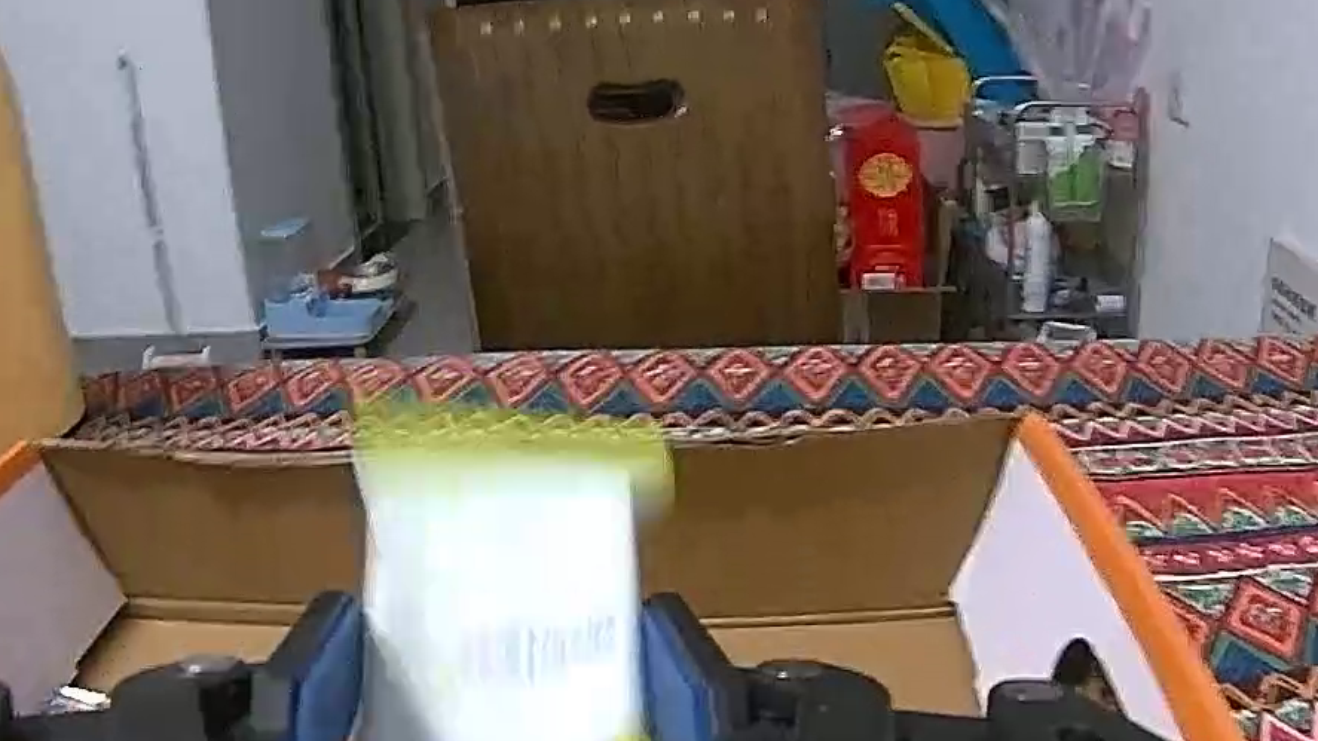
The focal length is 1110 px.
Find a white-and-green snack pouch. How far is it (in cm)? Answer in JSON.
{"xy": [504, 631], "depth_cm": 12.4}
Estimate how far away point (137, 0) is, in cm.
260.8
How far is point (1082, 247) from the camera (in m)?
1.810
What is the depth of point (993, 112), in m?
1.936
